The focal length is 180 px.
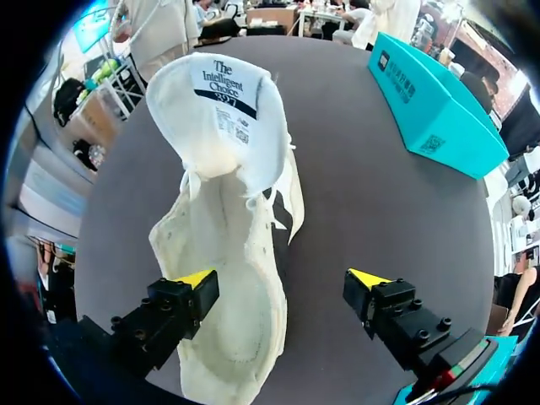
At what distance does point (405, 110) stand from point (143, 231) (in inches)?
19.03

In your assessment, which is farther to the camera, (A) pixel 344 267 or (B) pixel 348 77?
(B) pixel 348 77

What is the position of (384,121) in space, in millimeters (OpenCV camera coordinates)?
(197, -166, 273)

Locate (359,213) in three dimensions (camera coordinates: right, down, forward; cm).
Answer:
(9.6, 0.7, 20.9)

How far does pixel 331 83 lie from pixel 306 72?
6.8 cm

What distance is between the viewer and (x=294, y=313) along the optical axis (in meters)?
0.168

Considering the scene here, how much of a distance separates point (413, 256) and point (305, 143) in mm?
225

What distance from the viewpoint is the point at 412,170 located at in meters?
0.236

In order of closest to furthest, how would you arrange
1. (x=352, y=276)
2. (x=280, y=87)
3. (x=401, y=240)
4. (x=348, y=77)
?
1. (x=352, y=276)
2. (x=401, y=240)
3. (x=280, y=87)
4. (x=348, y=77)

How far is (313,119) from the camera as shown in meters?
0.263

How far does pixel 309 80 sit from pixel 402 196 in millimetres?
298

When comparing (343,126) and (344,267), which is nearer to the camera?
(344,267)

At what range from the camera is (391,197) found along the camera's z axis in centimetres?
21.8

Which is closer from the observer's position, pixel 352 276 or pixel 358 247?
pixel 352 276

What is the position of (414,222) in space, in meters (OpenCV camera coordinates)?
(0.192, 0.021, 0.205)

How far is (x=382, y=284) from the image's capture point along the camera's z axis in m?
0.071

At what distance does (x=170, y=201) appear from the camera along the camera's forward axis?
0.209m

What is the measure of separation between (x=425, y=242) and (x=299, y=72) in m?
0.420

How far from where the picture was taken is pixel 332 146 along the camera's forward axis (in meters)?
0.244

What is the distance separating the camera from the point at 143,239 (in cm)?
19.0

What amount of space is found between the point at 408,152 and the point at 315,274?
26.6 cm

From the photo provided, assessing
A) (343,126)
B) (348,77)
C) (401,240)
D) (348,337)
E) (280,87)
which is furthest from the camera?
(348,77)

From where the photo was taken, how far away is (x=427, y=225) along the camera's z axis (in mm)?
203
